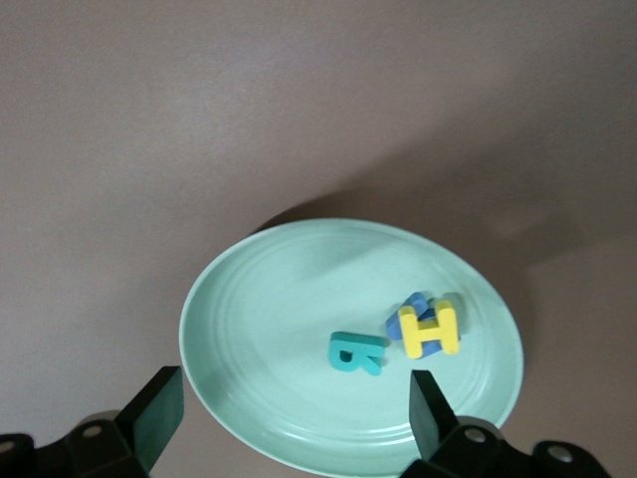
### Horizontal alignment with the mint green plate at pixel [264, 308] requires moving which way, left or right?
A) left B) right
A

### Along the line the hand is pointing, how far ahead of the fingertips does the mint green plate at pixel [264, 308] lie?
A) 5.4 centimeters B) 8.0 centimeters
B

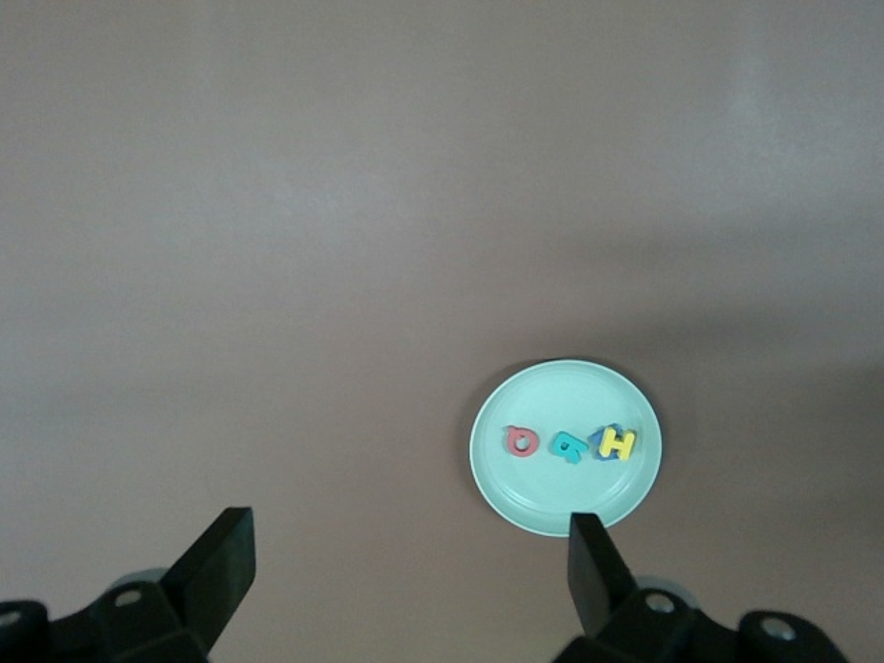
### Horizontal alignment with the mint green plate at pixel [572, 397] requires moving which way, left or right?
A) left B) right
B

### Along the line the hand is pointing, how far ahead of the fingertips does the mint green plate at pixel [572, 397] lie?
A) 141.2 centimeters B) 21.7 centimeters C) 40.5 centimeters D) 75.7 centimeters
C

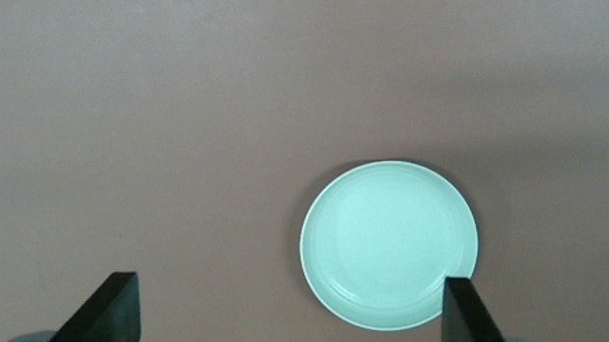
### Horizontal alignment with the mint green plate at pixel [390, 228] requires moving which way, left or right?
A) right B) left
A

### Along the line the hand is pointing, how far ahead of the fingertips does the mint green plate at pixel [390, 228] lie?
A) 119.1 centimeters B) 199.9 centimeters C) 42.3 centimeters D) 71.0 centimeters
C

